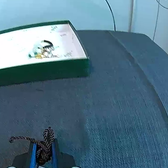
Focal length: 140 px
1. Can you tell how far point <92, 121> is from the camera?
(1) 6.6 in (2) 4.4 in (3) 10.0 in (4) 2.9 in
(1) 6.6 in
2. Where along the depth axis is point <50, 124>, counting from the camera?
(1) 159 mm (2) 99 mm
(1) 159 mm
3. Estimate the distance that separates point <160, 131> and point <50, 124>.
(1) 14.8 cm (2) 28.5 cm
(1) 14.8 cm
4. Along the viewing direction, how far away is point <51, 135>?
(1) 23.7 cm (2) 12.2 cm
(2) 12.2 cm
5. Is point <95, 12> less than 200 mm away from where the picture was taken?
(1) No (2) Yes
(1) No
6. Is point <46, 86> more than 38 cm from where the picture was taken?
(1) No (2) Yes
(1) No
